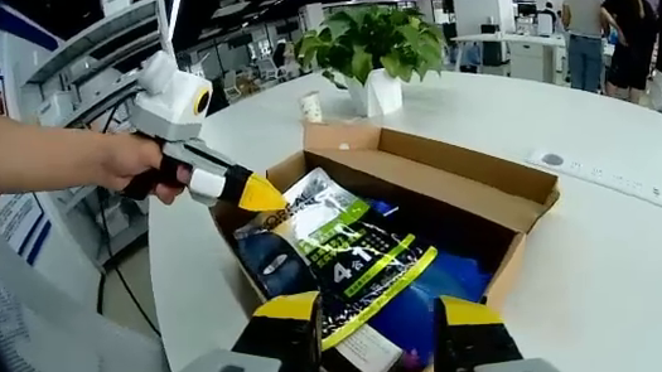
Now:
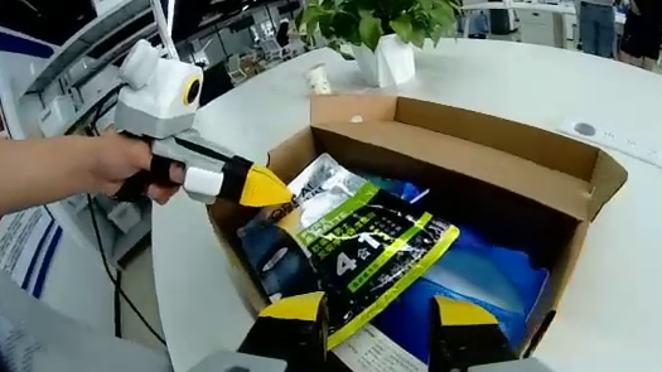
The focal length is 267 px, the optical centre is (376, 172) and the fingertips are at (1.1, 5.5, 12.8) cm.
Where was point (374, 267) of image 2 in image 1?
[366, 277]
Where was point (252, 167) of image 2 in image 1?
[252, 175]
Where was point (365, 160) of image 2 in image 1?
[349, 182]
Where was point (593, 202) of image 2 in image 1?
[534, 219]
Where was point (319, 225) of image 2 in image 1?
[316, 236]
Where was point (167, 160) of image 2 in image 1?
[175, 161]
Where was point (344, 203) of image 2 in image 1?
[337, 218]
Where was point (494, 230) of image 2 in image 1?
[454, 243]
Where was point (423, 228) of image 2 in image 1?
[406, 247]
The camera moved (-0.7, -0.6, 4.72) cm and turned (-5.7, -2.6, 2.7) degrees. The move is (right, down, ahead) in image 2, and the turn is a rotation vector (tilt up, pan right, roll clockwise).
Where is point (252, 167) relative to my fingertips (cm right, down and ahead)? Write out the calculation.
Same point in image 1: (252, 175)
Lens distortion: too large to triangulate
Estimated depth ≈ 22.3 cm
Right of the camera ≈ -11.2 cm
Down from the camera ≈ -0.5 cm
Offset = (right, down, depth) − fingertips = (-11.2, -0.5, 22.3) − (1.1, 5.5, 12.8) = (-12.3, -6.0, 9.5) cm
Between the fingers? no
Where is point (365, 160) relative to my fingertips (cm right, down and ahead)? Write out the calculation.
Same point in image 1: (349, 182)
Lens distortion: small
With the camera's turn undone = (349, 182) rotated by (5.7, 2.6, -2.7) degrees = (361, 156)
Disparity in x = 361 − 365 = -4 px, too small to triangulate
Estimated depth ≈ 25.7 cm
Right of the camera = (x − centre x) × depth ÷ focal length = (365 − 376) × 25.7 ÷ 267 = -1.1 cm
Down from the camera = (y − centre y) × depth ÷ focal length = (160 − 172) × 25.7 ÷ 267 = -1.2 cm
Offset = (right, down, depth) − fingertips = (-1.1, -1.2, 25.7) − (1.1, 5.5, 12.8) = (-2.2, -6.7, 12.9) cm
Between the fingers? no
